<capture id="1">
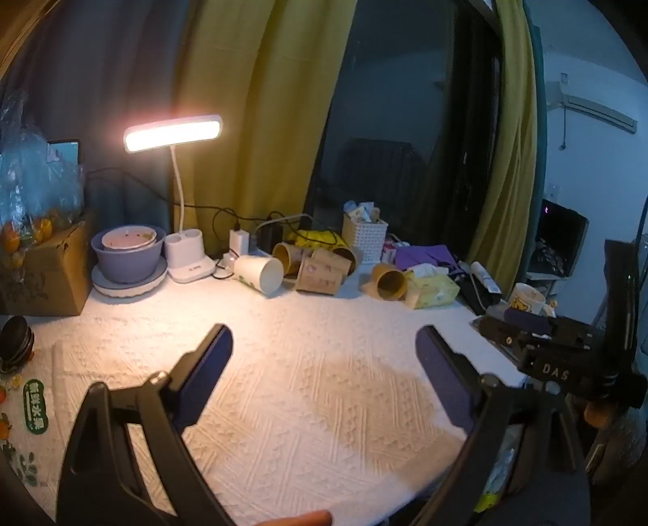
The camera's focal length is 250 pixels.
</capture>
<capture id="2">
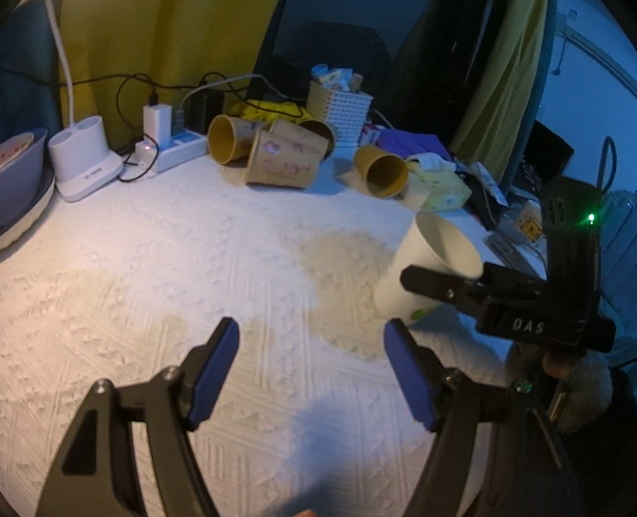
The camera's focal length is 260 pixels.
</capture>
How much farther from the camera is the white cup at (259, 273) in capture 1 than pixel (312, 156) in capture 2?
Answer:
14.1 centimeters
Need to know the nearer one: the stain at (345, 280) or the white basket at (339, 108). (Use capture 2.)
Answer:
The stain
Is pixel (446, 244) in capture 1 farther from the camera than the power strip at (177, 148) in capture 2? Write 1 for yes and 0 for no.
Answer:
1
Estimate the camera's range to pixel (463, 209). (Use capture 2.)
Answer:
43.3 centimeters
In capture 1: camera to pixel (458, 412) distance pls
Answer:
6.7 centimeters
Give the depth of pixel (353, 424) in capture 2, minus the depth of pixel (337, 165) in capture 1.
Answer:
-66.6 centimeters
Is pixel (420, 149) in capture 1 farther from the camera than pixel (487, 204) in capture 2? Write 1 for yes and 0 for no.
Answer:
1
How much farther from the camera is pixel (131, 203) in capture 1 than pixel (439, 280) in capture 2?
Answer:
26.2 centimeters
